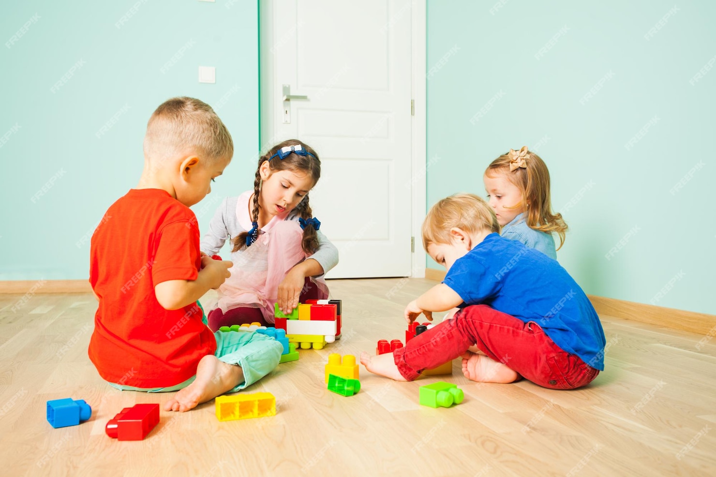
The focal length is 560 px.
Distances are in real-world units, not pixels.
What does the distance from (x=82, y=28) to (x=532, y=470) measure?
3.46m

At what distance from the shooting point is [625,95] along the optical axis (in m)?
2.26

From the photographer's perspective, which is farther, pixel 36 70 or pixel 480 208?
pixel 36 70

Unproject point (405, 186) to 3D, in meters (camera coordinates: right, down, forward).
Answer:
(0.33, -0.36, 3.94)

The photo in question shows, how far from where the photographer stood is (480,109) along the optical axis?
326cm

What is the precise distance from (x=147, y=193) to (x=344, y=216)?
2.65m

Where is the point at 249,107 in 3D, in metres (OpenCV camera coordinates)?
(-0.68, -0.82, 3.51)

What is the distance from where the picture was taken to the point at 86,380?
1.37m

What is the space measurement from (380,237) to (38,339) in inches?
93.9

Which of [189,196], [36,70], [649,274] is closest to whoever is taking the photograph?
[189,196]

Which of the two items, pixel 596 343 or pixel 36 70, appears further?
pixel 36 70

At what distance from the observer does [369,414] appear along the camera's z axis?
1.12m

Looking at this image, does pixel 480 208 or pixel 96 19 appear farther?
pixel 96 19

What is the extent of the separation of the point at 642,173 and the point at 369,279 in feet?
6.63

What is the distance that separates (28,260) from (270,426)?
2.84m

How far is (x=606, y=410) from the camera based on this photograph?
3.75 ft

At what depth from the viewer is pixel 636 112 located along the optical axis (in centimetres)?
221

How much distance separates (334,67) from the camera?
3719mm

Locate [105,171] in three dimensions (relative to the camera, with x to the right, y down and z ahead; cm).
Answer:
(-150, -40, 336)

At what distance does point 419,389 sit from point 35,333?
1442 mm

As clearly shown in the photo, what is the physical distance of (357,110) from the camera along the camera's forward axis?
3783 mm

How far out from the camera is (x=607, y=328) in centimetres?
206

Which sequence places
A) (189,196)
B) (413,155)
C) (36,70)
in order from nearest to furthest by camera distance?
(189,196) → (36,70) → (413,155)
